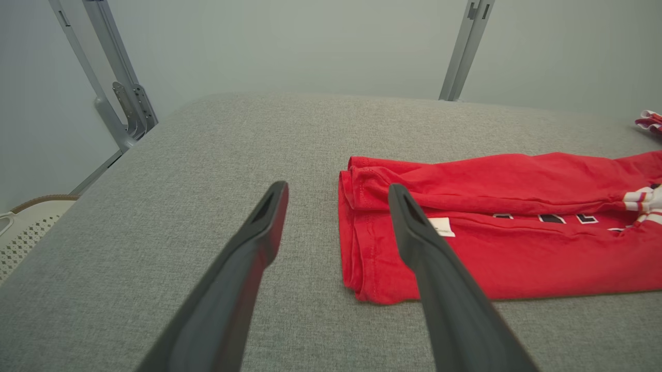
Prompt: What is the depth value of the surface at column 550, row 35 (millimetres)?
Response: 640 mm

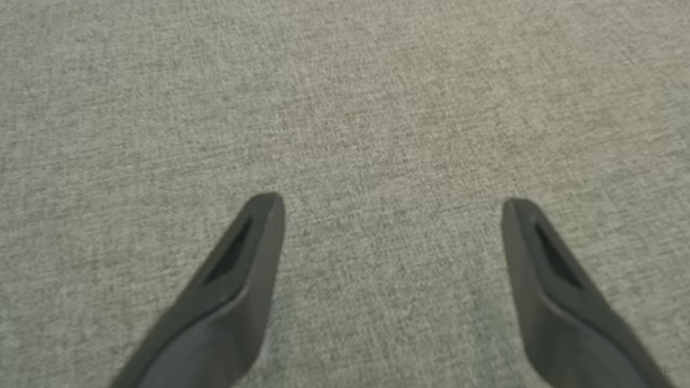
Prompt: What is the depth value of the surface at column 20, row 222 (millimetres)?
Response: 133 mm

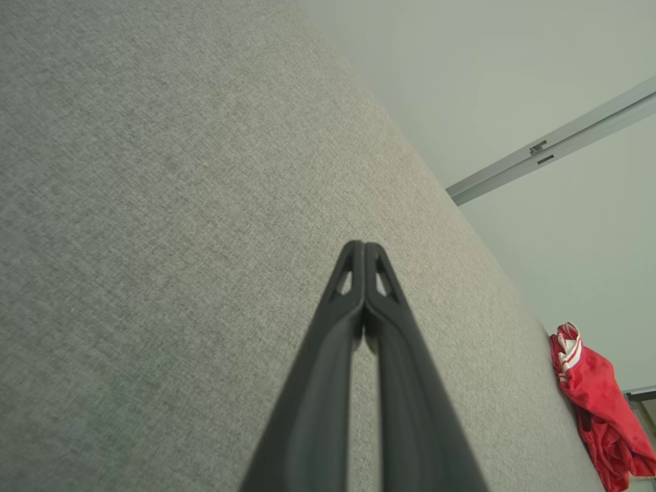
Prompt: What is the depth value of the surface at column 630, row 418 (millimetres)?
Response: 451 mm

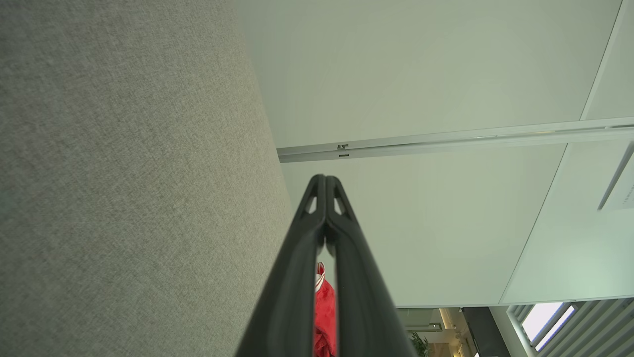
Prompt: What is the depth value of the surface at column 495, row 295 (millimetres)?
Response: 1131 mm

